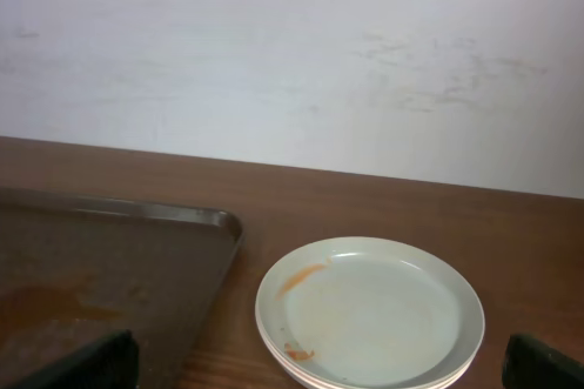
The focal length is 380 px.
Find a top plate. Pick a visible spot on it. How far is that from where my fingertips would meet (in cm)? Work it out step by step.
Where the fingertips would meet: pixel (317, 350), depth ~ 9.5 cm
Top plate: pixel (370, 312), depth ~ 34.0 cm
Forward = object depth - fingertip depth = 34.0 - 9.5 = 24.5 cm
Right of the fingertips ~ 4.7 cm
Down from the fingertips ~ 5.6 cm
Total distance = sqrt(forward**2 + right**2 + down**2) = sqrt(24.5**2 + 4.7**2 + 5.6**2) = 25.6 cm
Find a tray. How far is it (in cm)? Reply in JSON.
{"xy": [75, 266], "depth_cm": 37.4}
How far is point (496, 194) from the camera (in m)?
0.580
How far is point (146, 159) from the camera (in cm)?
62.0
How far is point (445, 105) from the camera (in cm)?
55.0
